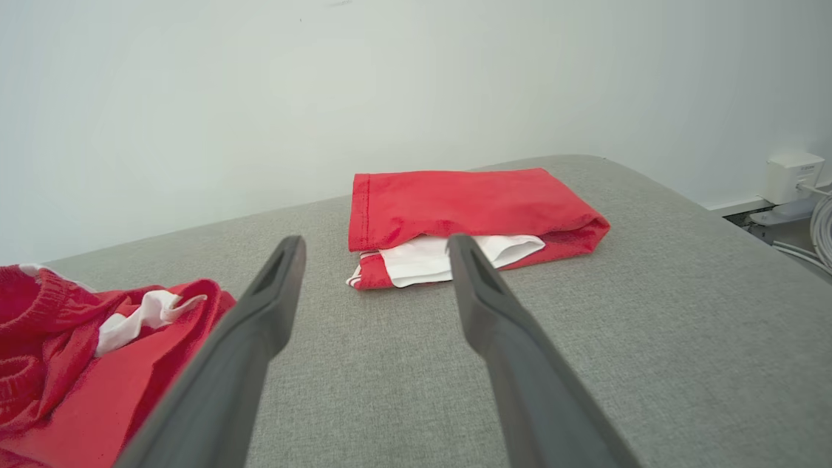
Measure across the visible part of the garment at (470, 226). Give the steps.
Real size ~ 19.9 cm
Edges: (349, 232), (606, 221)
Apparent size = sqrt((606 - 349)**2 + (232 - 221)**2) = 257 px
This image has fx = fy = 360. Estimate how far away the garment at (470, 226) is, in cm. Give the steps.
Distance = focal length * real size / apparent size = 360 * 19.9 / 257 = 27.9 cm
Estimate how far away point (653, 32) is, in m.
0.510
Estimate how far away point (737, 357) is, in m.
0.189
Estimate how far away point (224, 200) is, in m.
0.618
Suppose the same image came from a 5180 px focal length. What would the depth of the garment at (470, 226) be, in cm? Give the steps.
Distance = focal length * real size / apparent size = 5180 * 19.9 / 257 = 401.1 cm
